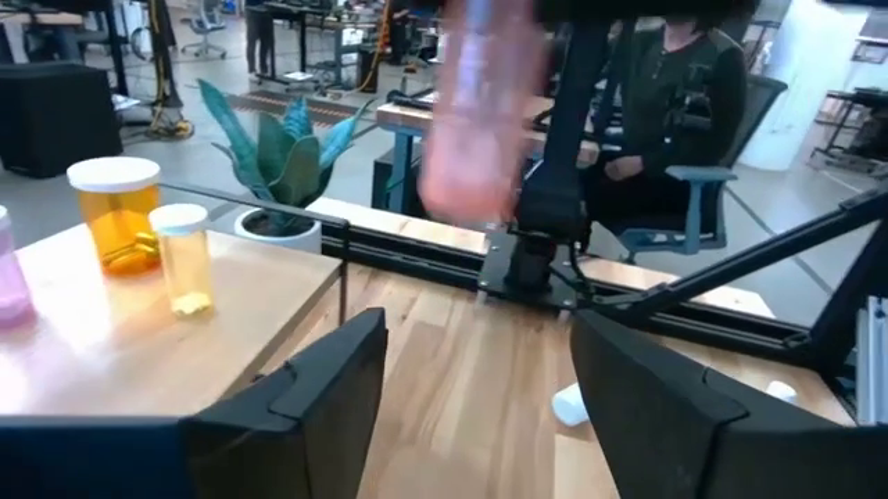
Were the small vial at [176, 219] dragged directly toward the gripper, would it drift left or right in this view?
right
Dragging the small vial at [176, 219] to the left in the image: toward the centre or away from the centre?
away from the centre
